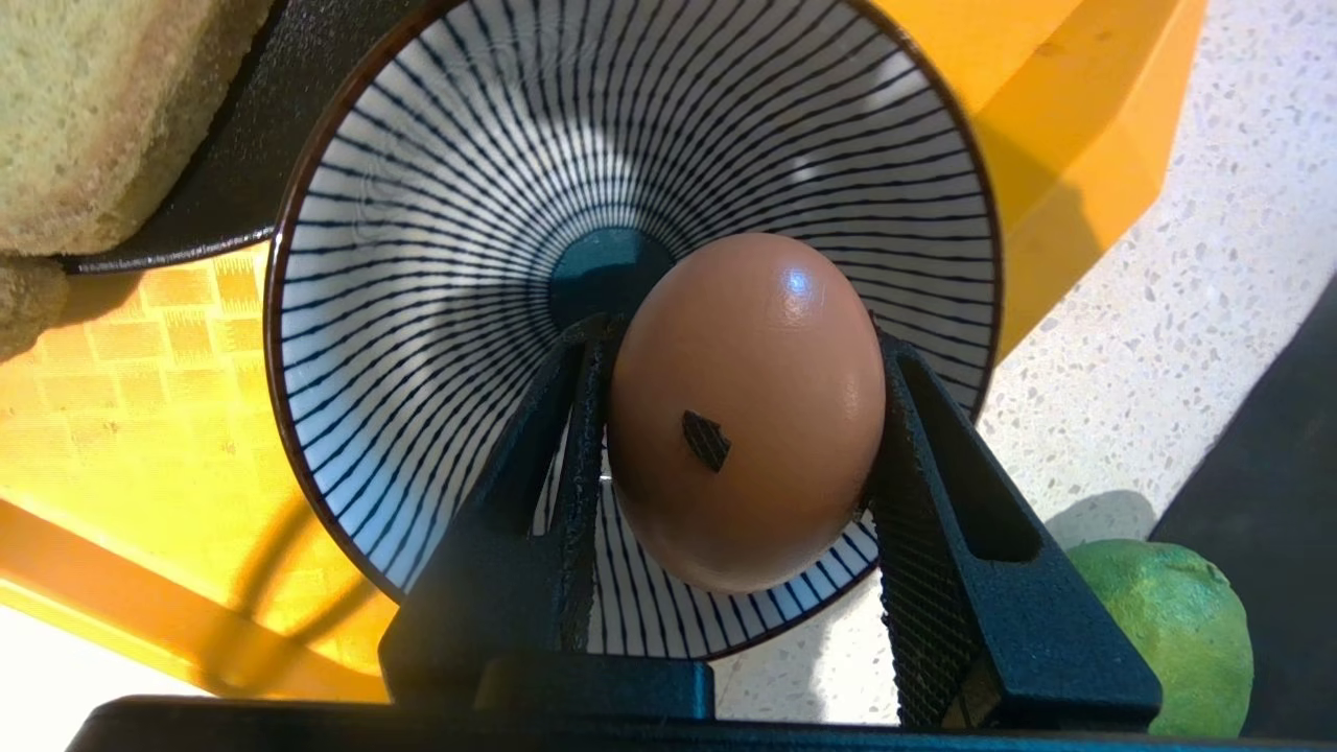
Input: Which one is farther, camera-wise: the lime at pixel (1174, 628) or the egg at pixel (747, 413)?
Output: lime
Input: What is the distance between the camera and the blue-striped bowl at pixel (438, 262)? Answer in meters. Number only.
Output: 0.114
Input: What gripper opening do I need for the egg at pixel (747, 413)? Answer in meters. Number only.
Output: 0.040
